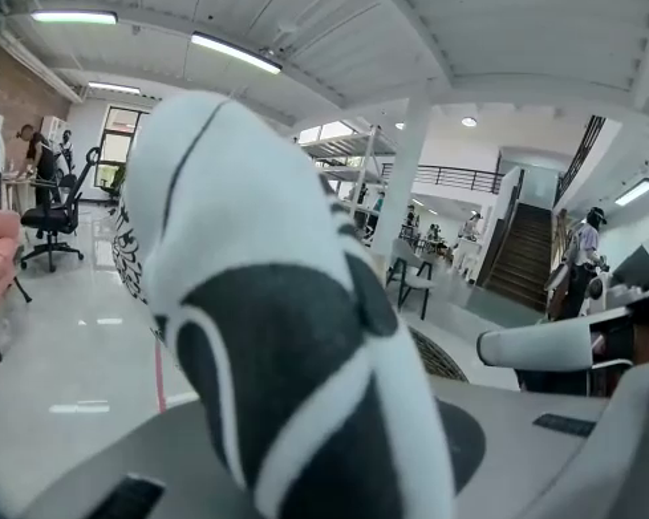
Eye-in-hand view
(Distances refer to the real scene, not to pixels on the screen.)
The vector from point (320, 88) to point (293, 94) has a length of 75cm.
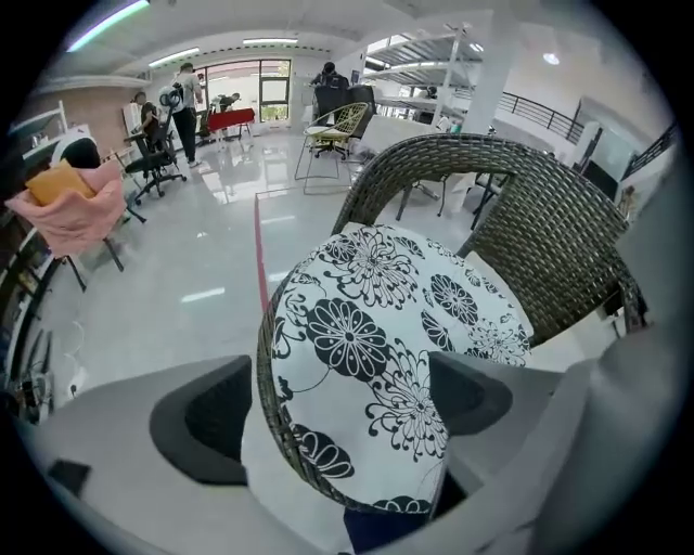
The vector from point (202, 230) to point (428, 267) has a length of 121cm.
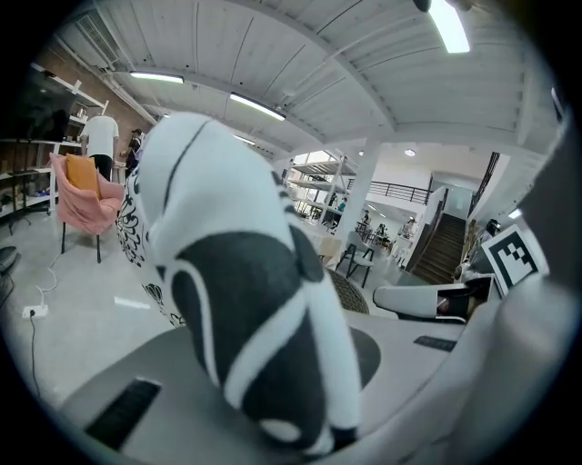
The vector from point (375, 282) to point (259, 122) has a length of 486cm.
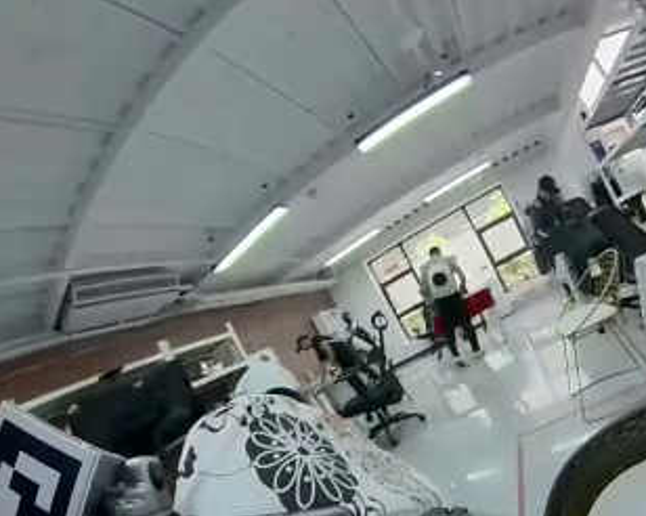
The vector from point (271, 158) to point (491, 269) has a length of 345cm.
